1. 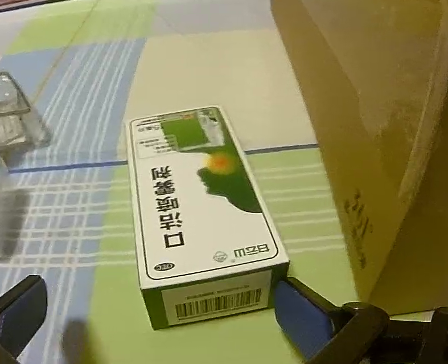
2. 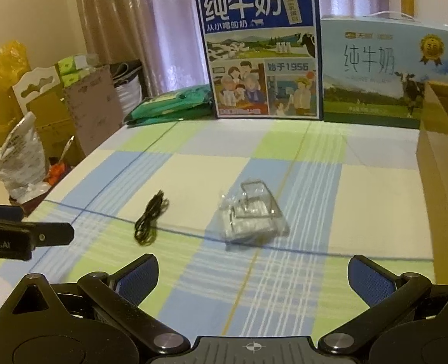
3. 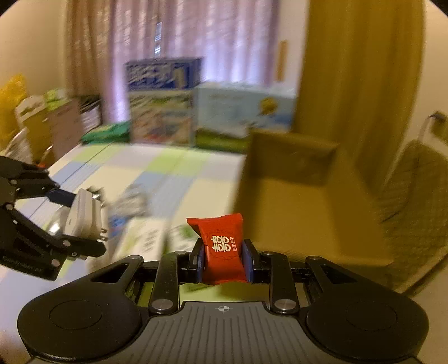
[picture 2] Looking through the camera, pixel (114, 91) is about 53.2 inches away.
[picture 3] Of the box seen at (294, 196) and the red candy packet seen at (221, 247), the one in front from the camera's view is the red candy packet.
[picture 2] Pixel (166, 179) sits 17.7 inches from the camera.
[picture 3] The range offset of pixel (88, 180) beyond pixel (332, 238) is 4.0 inches.
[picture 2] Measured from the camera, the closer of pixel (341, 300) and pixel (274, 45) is pixel (341, 300).
